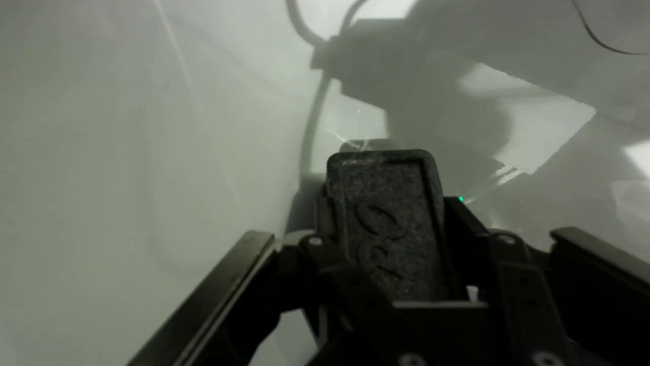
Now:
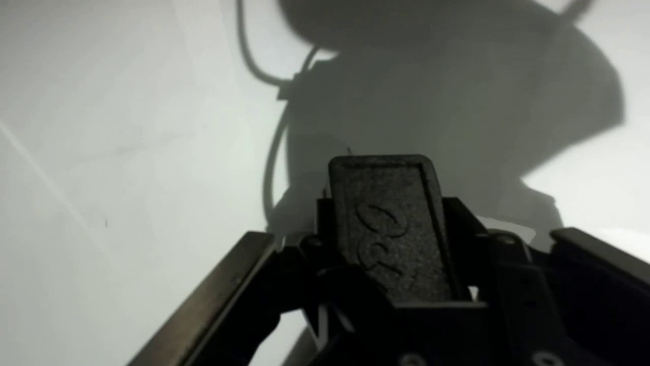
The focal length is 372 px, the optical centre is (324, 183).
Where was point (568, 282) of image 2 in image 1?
on the gripper
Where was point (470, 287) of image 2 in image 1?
on the gripper
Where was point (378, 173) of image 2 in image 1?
moved
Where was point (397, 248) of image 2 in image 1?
moved
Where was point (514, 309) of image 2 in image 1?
on the gripper
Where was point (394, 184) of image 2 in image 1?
moved
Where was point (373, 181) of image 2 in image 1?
moved
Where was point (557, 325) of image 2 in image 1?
on the gripper
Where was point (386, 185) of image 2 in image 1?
moved
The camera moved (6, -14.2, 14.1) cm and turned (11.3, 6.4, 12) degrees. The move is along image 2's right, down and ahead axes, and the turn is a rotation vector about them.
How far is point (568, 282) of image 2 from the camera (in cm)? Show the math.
Same point in image 1: it moves with the camera, so can't triangulate
Depth ≈ 11.5 cm
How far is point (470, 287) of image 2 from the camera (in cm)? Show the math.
Same point in image 1: it moves with the camera, so can't triangulate
Depth ≈ 13.8 cm
